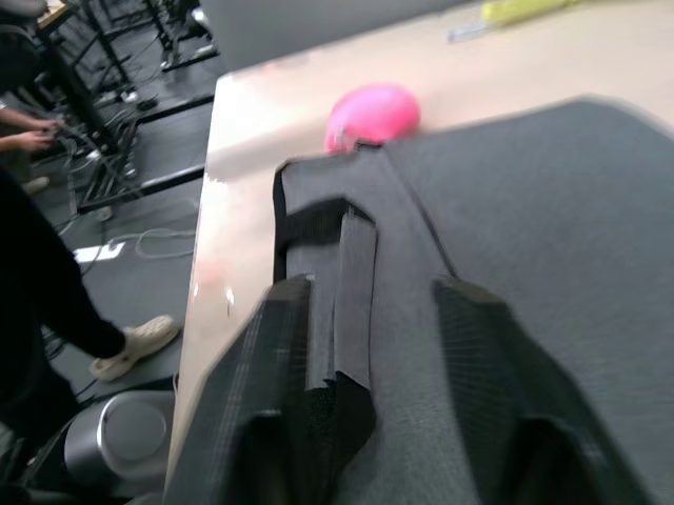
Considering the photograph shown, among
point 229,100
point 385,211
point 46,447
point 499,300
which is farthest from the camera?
point 229,100

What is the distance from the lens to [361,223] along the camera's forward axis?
9.81 inches

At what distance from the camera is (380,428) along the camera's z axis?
0.160 m

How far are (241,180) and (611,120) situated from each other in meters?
0.298

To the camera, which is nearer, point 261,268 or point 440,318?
point 440,318

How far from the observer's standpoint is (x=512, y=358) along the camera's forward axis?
0.067 m

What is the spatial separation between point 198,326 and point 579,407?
9.34 inches

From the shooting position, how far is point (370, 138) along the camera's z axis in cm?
36.8

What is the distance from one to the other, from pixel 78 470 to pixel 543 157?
1.496ft

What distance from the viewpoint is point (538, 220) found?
23.1cm

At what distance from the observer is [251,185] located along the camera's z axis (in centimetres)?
36.8

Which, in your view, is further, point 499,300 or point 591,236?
point 591,236

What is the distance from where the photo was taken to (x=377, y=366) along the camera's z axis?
0.603ft

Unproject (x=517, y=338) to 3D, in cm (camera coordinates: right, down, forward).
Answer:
(3.1, 1.5, 7.1)

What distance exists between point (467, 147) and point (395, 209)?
0.084 meters

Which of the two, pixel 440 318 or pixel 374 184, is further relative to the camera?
pixel 374 184

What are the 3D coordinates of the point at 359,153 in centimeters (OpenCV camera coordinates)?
(1.8, -7.8, 33.2)

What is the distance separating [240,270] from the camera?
0.946 ft

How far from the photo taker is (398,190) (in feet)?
0.920

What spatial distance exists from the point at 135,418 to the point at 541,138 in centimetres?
41.5

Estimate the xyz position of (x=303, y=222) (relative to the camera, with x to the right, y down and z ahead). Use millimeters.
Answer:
(-22, -19, 277)

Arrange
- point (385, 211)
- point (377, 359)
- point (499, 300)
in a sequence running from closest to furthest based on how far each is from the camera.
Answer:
point (499, 300), point (377, 359), point (385, 211)

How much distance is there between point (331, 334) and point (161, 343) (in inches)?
41.02
